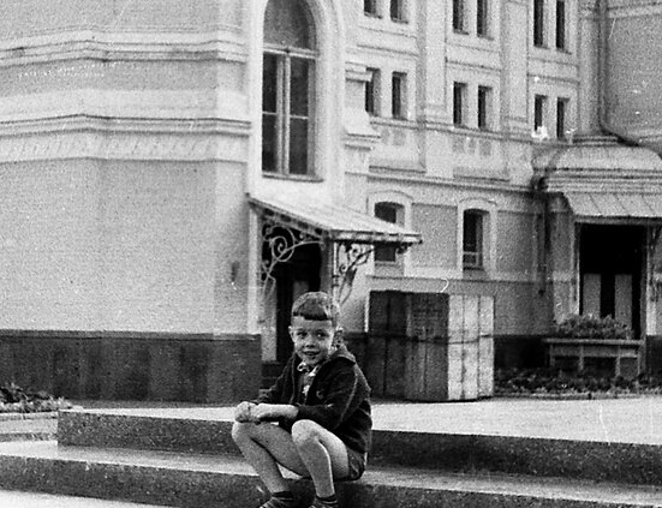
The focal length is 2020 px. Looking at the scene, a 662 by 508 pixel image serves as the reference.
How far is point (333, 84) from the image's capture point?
32.0 meters

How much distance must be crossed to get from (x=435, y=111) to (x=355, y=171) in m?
7.65

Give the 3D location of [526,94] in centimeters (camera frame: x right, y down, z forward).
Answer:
(411, -336, 4244)

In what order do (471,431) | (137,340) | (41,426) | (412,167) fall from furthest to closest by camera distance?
(412,167) → (137,340) → (41,426) → (471,431)

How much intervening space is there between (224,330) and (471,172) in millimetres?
12552

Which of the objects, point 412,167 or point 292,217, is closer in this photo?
point 292,217

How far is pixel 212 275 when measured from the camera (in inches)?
1158

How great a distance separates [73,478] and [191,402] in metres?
14.0

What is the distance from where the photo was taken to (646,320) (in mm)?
42458

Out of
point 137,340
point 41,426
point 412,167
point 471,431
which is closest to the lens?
point 471,431

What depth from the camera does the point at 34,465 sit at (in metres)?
15.3

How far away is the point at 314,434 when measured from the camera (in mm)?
12356

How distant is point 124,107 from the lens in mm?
29700

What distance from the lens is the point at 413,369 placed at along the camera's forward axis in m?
31.0

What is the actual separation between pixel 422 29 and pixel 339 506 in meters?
27.8

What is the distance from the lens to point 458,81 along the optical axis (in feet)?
134

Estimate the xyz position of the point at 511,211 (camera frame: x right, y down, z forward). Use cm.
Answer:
(374, -87, 4200)

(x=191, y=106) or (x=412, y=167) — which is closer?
(x=191, y=106)

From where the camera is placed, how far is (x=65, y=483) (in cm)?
1500

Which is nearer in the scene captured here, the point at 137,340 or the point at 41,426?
the point at 41,426

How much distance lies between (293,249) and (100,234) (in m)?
2.98

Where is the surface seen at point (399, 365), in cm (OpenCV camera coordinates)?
(106, 173, 3135)

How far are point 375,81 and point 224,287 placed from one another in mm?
10563
